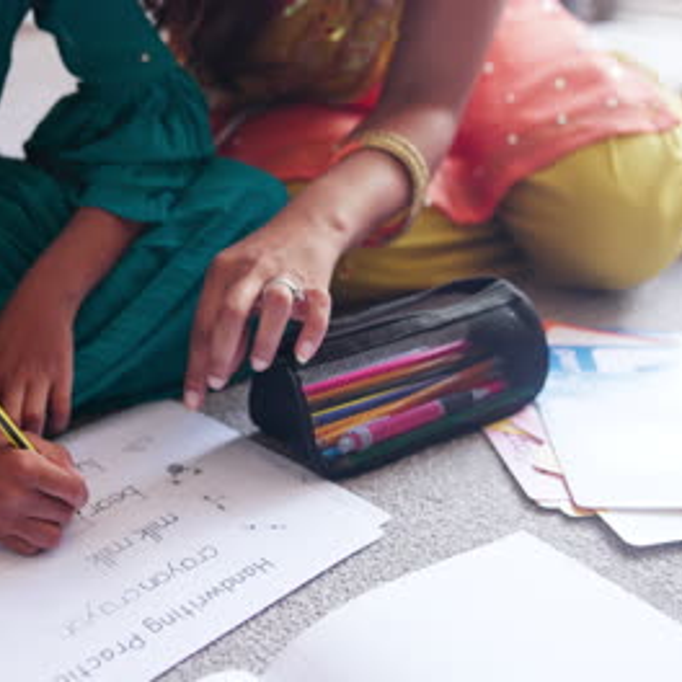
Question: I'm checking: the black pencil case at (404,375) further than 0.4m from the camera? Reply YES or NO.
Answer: YES.

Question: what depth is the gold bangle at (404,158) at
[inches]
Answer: About 37.5in.

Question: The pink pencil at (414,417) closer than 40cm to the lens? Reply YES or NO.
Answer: NO.

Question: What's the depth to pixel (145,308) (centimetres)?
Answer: I'd say 92.6cm.

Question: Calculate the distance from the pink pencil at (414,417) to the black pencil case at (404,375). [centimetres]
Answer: I'd say 2.8cm.

